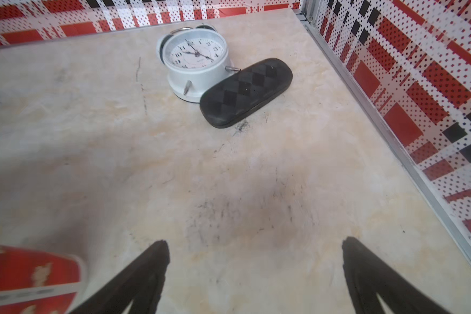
### Gripper needs to face the black case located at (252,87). What's the shift across and up/down? Measure in cm.
0.4 cm to the left and 4.7 cm up, roughly.

### Is the white alarm clock left or right of the robot hand?
Left.

### gripper pushed 60 cm where it points... still short of the white alarm clock? Return a boolean.
False

### The white alarm clock: does the gripper go up or down in its camera picture to point straight at it?
Move the hand up.

